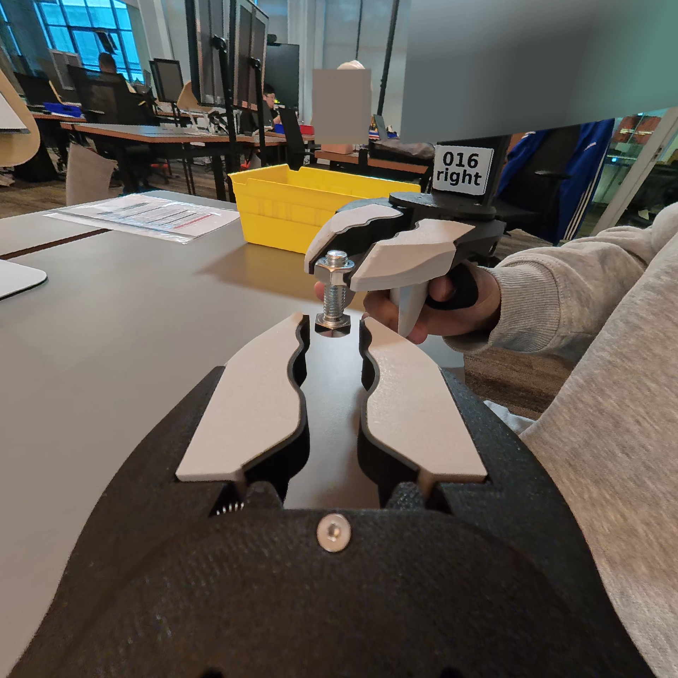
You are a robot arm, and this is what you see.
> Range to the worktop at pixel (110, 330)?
28.0 centimetres
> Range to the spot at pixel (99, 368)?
23.9 centimetres
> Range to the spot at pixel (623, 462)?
15.7 centimetres
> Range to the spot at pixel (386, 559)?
4.7 centimetres
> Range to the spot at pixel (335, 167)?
166.9 centimetres
